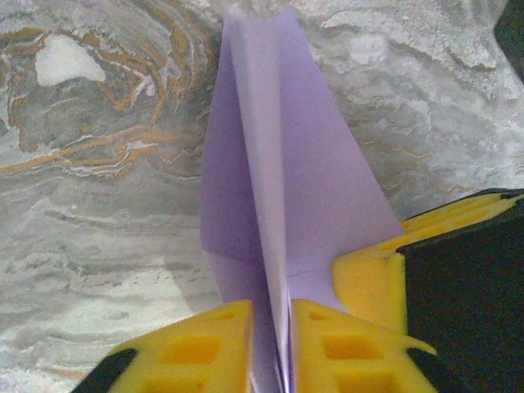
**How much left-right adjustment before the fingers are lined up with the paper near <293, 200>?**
1 cm right

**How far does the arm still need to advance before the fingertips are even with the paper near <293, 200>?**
About 6 cm

